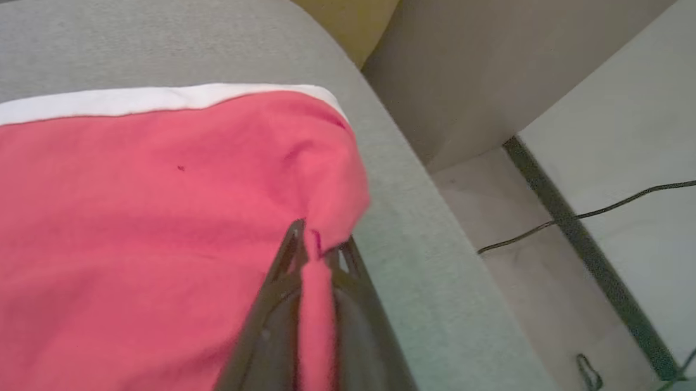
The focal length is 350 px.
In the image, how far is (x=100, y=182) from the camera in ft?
0.491

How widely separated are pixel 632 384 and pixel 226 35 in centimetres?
86.4

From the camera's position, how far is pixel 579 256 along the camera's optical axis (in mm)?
744

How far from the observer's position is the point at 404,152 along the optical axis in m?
0.241

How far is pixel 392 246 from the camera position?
194mm

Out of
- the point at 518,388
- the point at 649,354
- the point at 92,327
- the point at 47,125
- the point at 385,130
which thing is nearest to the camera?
the point at 92,327

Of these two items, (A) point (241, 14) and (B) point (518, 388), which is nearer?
(B) point (518, 388)

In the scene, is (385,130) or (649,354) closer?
(385,130)

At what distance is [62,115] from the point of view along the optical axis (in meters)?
0.164

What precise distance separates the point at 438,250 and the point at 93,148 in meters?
0.191

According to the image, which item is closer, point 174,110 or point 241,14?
point 174,110

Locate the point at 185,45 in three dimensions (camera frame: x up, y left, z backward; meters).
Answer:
(0.099, 0.107, -0.219)

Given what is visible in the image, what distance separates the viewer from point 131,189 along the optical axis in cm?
15.2

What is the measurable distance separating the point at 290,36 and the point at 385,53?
34.5cm

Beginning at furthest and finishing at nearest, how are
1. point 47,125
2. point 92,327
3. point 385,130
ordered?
1. point 385,130
2. point 47,125
3. point 92,327

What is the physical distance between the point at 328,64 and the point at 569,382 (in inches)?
26.95

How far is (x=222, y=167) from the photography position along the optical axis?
0.542 feet

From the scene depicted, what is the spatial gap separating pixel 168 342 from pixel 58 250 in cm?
6.4

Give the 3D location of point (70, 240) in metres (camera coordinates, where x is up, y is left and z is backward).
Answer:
(-0.019, 0.120, -0.138)

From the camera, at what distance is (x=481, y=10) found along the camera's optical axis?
0.416 m

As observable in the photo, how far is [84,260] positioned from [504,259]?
689 millimetres

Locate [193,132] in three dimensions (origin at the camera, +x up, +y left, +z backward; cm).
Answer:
(3.2, 7.7, -16.6)

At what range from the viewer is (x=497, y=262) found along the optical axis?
67.7 centimetres
